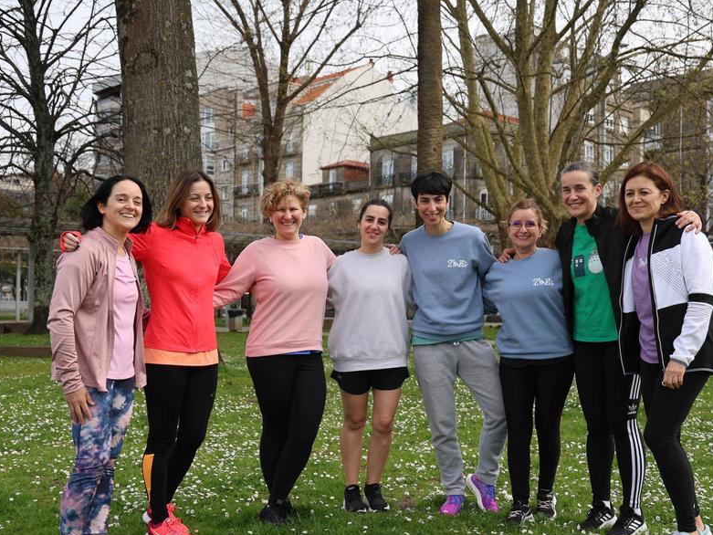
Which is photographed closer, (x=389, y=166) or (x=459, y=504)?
(x=459, y=504)

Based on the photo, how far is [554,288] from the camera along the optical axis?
209 inches

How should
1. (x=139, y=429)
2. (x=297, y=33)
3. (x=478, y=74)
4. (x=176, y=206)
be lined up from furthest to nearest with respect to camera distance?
(x=297, y=33) > (x=478, y=74) > (x=139, y=429) > (x=176, y=206)

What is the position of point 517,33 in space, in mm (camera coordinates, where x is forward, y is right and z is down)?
(17806, 3576, -5200)

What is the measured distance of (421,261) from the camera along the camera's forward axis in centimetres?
571

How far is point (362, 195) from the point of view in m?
64.9

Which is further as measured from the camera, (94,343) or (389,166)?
(389,166)

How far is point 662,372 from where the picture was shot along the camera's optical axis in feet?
15.2

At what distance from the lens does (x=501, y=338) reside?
5.50m

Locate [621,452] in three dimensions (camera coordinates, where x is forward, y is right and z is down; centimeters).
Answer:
(512, 173, 121)

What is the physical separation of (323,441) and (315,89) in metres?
24.1

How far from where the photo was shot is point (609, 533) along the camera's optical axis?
200 inches

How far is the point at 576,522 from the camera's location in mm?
5421

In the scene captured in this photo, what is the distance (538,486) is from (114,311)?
132 inches

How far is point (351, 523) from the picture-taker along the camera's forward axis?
537 cm

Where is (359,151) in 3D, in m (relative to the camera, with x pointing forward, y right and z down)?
(24.58, 0.11, -3.52)

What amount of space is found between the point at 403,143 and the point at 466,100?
2.47 meters

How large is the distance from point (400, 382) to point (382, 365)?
0.81ft

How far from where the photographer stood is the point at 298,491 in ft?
21.4

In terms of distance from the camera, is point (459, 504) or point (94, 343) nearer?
point (94, 343)

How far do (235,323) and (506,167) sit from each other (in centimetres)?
1354

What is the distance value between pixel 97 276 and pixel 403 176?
54906 mm

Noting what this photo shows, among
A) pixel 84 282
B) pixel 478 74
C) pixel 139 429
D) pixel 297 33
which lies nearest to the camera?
pixel 84 282
